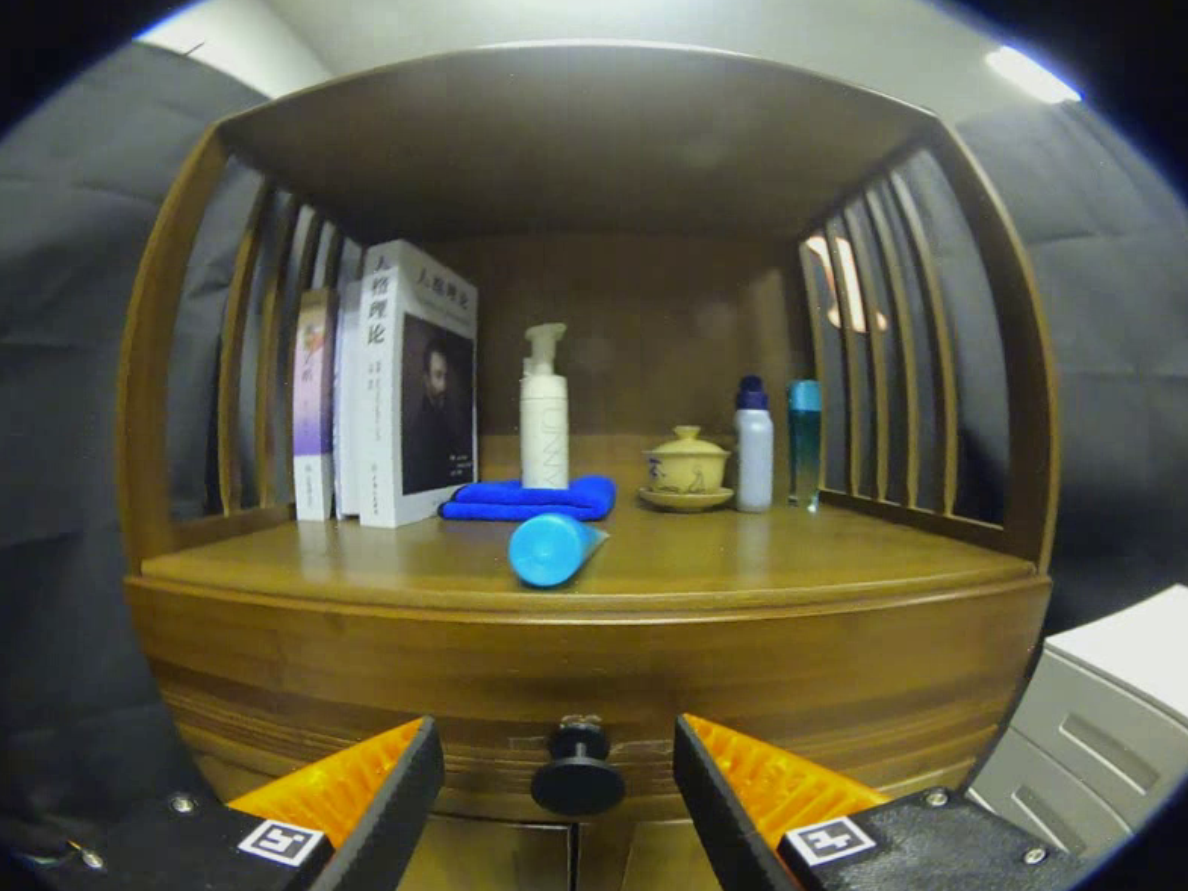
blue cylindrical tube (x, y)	(553, 548)
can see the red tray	no
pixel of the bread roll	can't see any bread roll
